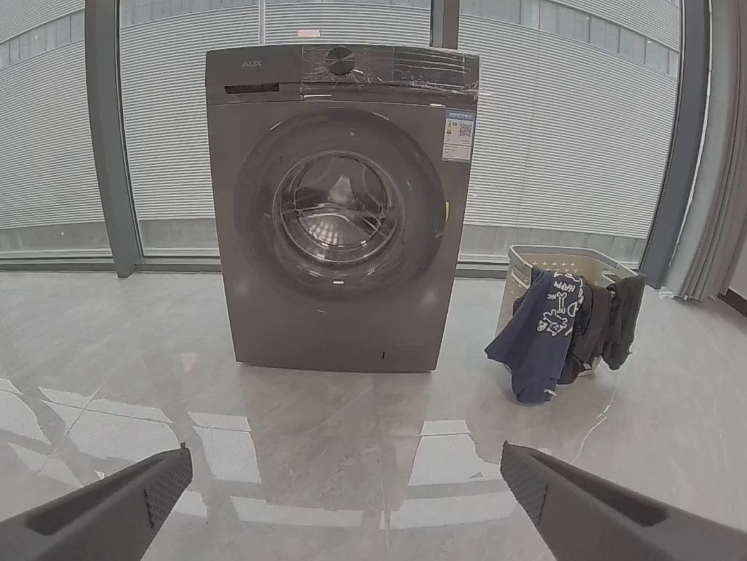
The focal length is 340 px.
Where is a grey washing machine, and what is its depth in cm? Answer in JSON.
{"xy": [341, 152], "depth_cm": 69.4}
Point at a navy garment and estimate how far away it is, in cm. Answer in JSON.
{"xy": [534, 344], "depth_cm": 77.3}
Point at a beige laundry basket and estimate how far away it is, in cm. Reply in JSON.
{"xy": [581, 262], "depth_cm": 99.0}
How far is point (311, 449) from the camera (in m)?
0.721
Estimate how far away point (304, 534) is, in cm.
53.7
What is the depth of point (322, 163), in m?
0.708
